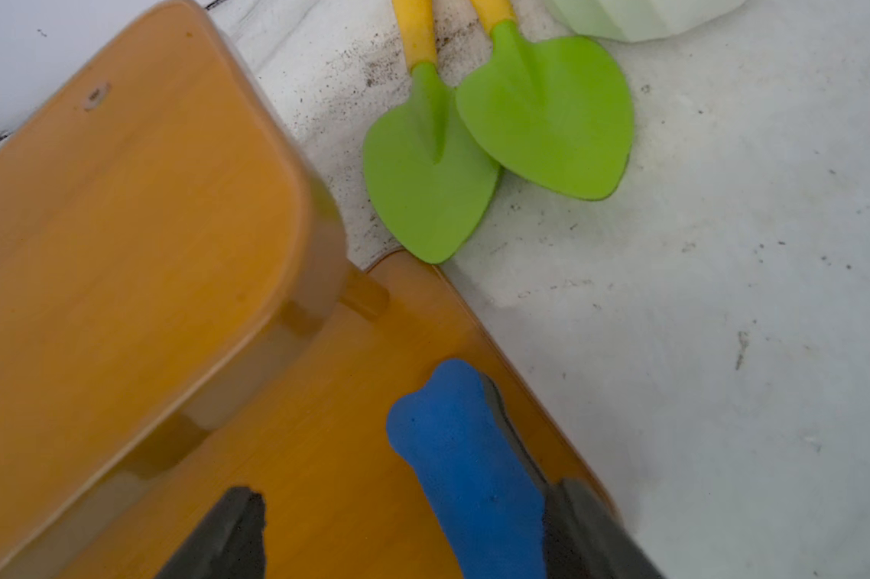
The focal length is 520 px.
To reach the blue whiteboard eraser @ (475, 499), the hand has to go right.
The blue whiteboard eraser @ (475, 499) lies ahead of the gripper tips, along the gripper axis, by 4 centimeters.
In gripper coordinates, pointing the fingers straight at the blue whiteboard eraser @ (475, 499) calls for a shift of 2 centimeters right and 5 centimeters down.
